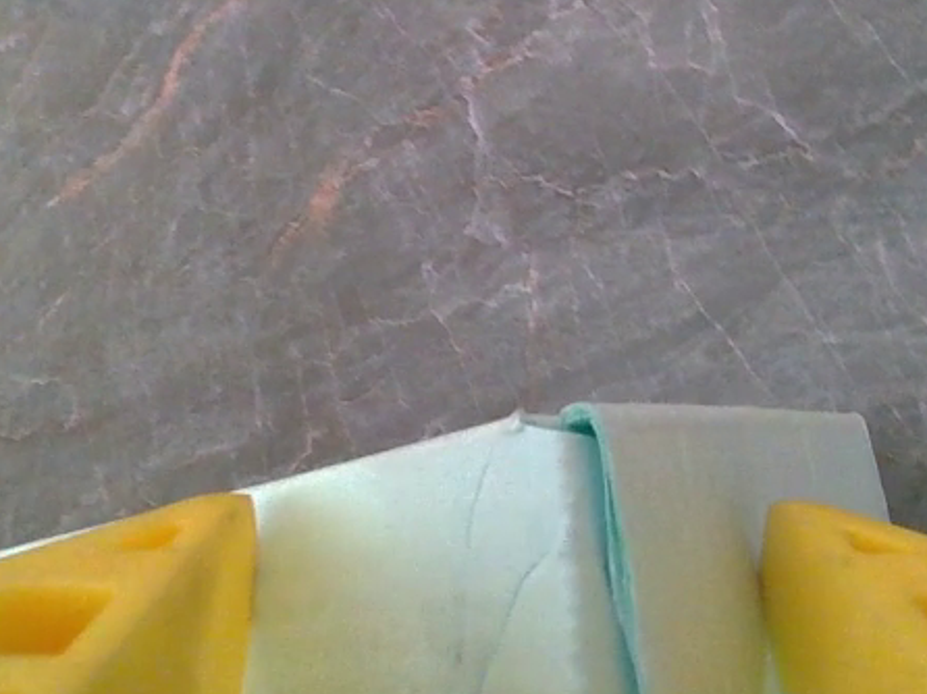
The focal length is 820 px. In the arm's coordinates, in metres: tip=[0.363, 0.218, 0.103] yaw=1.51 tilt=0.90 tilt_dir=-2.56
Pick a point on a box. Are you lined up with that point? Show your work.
Box: pixel (400, 570)
Going straight down, the gripper lands at: (516, 537)
Offset right in the picture ≈ -0.006 m
Offset up in the picture ≈ -0.002 m
Picture right, in the arm's axes = (cos(yaw), sin(yaw)) = (cos(1.51), sin(1.51)) = (0.061, 0.998)
Picture up, in the arm's axes = (-sin(yaw), cos(yaw)) = (-0.998, 0.061)
Move = offset right × picture right + offset up × picture up = -0.006 × (0.061, 0.998) + (-0.002) × (-0.998, 0.061) = (0.002, -0.006) m
Target = tip + move = (0.363, 0.218) + (0.002, -0.006) = (0.365, 0.212) m
Length of the move = √(0.002² + (-0.006)²) = 0.006 m
Lined up (within 0.02 m)? 0.006 < 0.02, so yes
